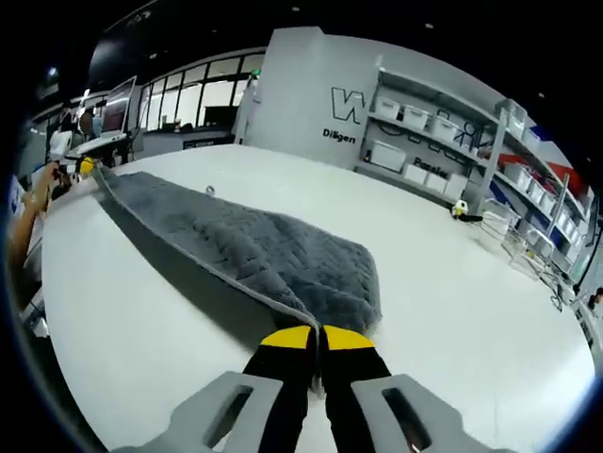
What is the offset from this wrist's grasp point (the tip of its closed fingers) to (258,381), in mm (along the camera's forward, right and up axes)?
(-71, -31, 2)

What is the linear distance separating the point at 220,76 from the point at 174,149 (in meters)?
2.46

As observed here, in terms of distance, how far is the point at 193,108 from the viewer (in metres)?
3.23

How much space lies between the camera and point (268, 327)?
162 millimetres

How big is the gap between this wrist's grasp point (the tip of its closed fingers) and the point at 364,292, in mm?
116

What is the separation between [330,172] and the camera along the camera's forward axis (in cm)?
84.9

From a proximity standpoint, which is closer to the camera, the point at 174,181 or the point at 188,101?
the point at 174,181

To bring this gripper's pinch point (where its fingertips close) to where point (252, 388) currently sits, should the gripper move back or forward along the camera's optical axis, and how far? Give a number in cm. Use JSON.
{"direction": "back", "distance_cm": 7.4}

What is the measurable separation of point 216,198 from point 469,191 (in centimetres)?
254.7

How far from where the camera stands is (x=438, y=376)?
0.458ft

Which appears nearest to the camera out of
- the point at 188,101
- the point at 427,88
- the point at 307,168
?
the point at 307,168

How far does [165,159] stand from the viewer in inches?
23.81

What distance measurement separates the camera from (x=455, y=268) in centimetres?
35.0

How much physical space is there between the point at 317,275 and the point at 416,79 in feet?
7.46

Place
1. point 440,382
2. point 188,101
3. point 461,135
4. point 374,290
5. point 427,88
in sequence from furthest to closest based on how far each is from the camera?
point 188,101 → point 461,135 → point 427,88 → point 374,290 → point 440,382

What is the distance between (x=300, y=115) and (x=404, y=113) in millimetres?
1405

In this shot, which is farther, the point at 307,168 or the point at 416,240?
the point at 307,168

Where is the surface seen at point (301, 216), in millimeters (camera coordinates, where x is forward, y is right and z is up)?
(391, -20, 36)

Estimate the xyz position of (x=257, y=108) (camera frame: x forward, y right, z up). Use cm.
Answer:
(236.5, -78.2, 182.6)

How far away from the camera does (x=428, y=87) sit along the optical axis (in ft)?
4.54

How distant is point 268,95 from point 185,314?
2989 mm

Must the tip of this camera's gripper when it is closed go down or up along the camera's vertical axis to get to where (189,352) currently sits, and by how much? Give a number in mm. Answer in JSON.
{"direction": "down", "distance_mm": 44}

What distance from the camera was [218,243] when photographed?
0.24 m

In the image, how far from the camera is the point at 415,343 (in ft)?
0.59

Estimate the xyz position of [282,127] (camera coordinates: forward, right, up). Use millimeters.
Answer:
(2486, -419, 1504)

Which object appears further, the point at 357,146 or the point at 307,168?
the point at 357,146

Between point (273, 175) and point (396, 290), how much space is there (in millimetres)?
520
